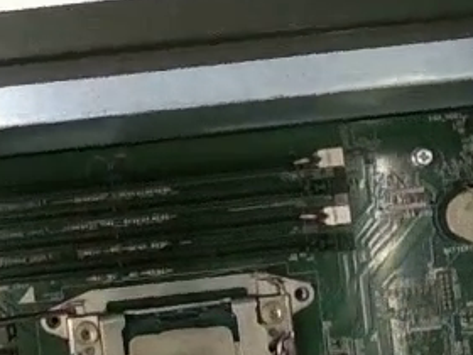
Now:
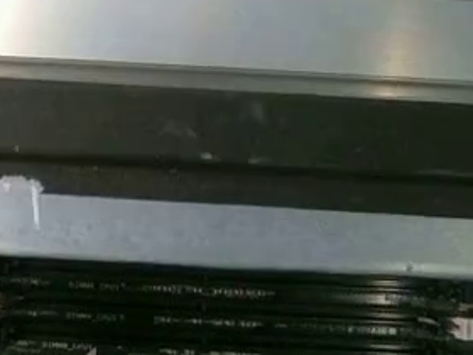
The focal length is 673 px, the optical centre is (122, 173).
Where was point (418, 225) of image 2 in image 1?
[107, 83]
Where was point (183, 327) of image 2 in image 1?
[103, 256]
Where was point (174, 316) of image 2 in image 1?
[94, 249]
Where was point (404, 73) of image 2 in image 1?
hidden
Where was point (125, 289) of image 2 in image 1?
[49, 232]
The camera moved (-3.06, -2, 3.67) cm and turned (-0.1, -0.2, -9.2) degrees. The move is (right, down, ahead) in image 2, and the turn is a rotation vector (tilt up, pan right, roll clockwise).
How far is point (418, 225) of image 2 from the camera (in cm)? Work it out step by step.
Match in image 1: (107, 83)
Lens distortion: small
Corrected for the turn = (107, 83) rotated by (0.1, 0.2, 9.2) degrees = (124, 81)
Shift in x = 124 - 418 = -294 px
Pixels from centre = 124 - 122 = 2 px
Depth = (focal length × move right - pixels from centre × move ahead) / shift = (673 × (-3.06) - 2 × 3.67) / (-294) = (-2059.38 - 7.34) / (-294) = -2066.72 / (-294) = 7.0 cm
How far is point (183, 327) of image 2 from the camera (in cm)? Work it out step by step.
Match in image 1: (103, 256)
Lens distortion: small
Corrected for the turn = (103, 256) rotated by (0.1, 0.2, 9.2) degrees = (92, 251)
Shift in x = 92 - 183 = -91 px
Pixels from centre = 92 - 122 = -30 px
Depth = (focal length × move right - pixels from centre × move ahead) / shift = (673 × (-3.06) - (-30) × 3.67) / (-91) = (-2059.38 - (-110.1)) / (-91) = -1949.28 / (-91) = 21.4 cm
